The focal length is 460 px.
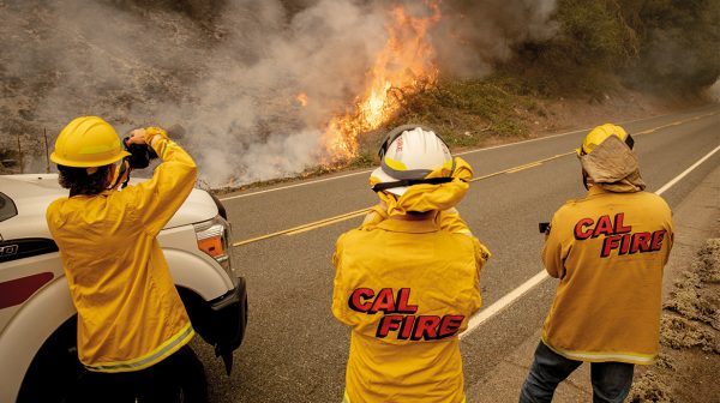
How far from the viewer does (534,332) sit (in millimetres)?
4426

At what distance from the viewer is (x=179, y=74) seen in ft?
48.8

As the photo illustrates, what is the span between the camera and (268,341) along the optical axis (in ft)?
13.9

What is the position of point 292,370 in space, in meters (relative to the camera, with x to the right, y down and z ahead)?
(-0.56, 1.40, 3.80)

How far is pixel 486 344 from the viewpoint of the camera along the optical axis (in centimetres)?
421

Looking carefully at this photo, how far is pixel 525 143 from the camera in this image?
18.0m

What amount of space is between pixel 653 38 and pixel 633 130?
55.3 feet

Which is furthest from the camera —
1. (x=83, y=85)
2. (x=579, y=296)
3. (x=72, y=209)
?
(x=83, y=85)

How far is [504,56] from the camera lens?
27656 millimetres

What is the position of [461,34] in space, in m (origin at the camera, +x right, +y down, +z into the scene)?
(5.67, -9.36, 25.58)

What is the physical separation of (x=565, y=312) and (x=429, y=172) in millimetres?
1526

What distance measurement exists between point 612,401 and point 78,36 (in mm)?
16825

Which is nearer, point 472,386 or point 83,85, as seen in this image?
point 472,386

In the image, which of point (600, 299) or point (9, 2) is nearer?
point (600, 299)

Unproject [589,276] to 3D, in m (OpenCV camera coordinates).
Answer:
(1.28, 0.42, 2.55)

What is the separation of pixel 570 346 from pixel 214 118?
488 inches

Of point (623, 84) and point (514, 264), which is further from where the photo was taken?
point (623, 84)

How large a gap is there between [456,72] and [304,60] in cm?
1064

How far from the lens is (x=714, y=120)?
26.0 metres

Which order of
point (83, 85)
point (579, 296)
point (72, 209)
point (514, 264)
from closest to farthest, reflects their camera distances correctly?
point (72, 209), point (579, 296), point (514, 264), point (83, 85)

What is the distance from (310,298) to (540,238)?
390 cm

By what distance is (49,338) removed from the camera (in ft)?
8.07

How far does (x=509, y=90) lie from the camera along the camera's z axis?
83.4 feet
